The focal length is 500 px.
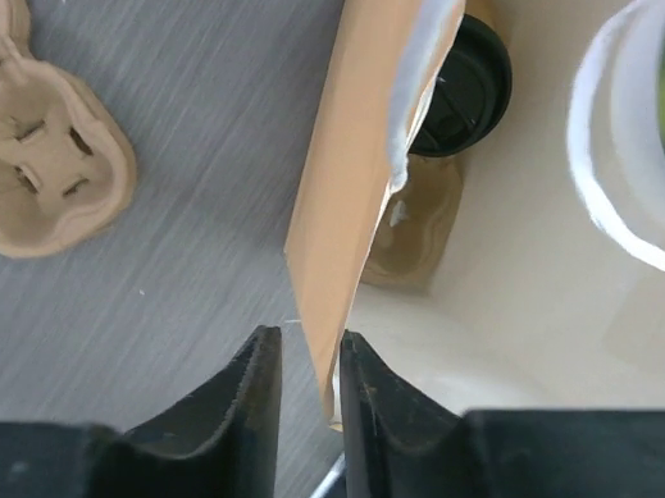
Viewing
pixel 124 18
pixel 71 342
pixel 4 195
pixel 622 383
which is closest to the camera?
pixel 622 383

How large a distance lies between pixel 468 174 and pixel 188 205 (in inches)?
8.11

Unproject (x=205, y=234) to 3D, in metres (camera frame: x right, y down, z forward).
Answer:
(-0.097, -0.011, 0.384)

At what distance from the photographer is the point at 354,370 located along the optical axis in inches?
4.18

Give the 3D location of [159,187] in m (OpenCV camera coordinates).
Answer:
(-0.129, -0.046, 0.373)

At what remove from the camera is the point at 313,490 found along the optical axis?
43.7 cm

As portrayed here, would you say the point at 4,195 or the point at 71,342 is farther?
the point at 71,342

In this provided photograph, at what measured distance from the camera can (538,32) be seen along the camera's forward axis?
31.4 cm

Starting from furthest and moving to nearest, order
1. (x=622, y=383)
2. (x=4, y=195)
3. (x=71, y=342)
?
1. (x=71, y=342)
2. (x=4, y=195)
3. (x=622, y=383)

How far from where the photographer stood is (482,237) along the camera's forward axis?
326 mm

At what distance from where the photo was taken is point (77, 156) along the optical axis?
336mm

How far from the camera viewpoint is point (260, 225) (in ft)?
1.278

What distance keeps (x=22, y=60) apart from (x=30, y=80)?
1.2 centimetres

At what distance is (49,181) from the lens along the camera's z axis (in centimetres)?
33.8

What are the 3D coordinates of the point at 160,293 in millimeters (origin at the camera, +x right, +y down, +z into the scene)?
(-133, 35, 386)

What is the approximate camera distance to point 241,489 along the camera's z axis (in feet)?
0.219

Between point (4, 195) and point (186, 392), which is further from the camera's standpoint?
point (186, 392)

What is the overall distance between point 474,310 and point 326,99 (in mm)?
172

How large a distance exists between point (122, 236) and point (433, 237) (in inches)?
9.11

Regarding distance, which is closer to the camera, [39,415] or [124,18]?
[124,18]

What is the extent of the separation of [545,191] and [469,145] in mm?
53

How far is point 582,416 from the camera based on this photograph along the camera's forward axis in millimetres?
35

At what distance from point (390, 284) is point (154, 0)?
0.259 meters
